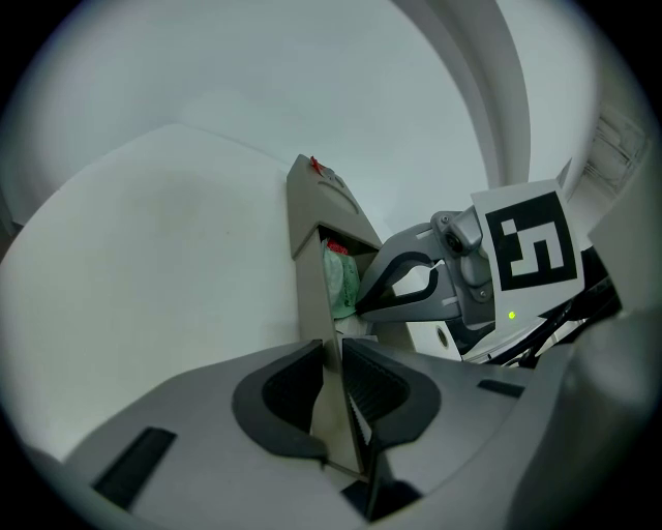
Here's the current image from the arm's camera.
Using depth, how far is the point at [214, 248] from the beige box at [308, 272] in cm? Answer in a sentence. Measured in 3D, the distance from the point at [214, 248] to the beige box at [308, 272] is 10.2 centimeters.
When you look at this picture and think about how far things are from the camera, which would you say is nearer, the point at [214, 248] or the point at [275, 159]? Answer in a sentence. The point at [214, 248] and the point at [275, 159] differ in depth, and the closer of them is the point at [214, 248].
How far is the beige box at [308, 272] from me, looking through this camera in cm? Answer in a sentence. The camera sees the beige box at [308, 272] at a depth of 15.8 centimeters.
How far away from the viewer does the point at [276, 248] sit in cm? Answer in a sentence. Measured from the camera, the point at [276, 248] is 19.2 centimeters away.
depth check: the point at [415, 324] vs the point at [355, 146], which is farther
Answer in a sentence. Of the point at [415, 324] and the point at [355, 146], the one with the larger depth is the point at [355, 146].
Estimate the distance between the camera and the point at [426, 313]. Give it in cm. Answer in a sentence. In camera coordinates, the point at [426, 313] has a depth of 12.6 centimeters.
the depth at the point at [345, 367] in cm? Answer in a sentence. The scene depth at the point at [345, 367] is 10.5 centimeters.
